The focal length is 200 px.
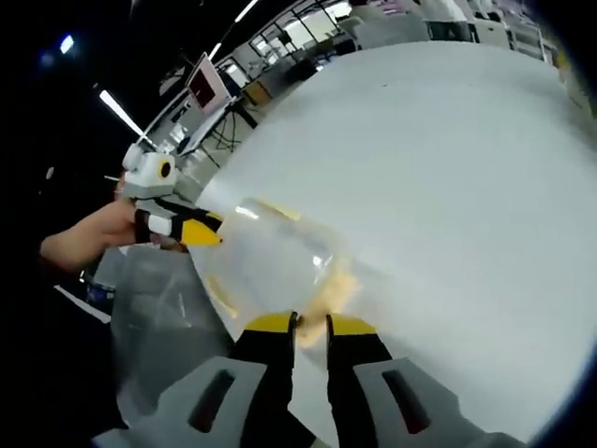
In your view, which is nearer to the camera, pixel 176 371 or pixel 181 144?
pixel 176 371

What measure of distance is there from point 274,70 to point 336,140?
16.939 feet

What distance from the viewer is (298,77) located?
3964mm

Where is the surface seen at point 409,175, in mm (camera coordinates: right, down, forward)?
(128, -63, 218)

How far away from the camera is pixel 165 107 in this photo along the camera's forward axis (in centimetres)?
368.7

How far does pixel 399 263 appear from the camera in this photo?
0.577 feet

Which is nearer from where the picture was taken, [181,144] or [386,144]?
[386,144]

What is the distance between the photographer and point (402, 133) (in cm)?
25.9

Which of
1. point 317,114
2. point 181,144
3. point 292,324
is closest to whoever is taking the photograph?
point 292,324

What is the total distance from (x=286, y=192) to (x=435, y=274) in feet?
0.858

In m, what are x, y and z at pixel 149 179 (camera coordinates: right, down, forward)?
(-0.209, -0.063, 0.197)

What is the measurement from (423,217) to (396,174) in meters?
0.074

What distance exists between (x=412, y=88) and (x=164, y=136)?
236.98 inches

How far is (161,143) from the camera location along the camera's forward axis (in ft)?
13.337

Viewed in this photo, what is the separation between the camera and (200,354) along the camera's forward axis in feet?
0.694

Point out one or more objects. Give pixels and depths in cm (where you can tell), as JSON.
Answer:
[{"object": "grey mesh chair", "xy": [153, 322]}, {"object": "white table", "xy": [449, 168], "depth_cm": 18.8}, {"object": "container", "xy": [270, 260]}, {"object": "yellow latch", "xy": [331, 287]}, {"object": "desk", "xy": [410, 168], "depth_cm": 22.2}]

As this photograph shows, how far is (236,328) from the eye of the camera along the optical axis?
0.804 feet

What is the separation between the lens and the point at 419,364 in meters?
0.116
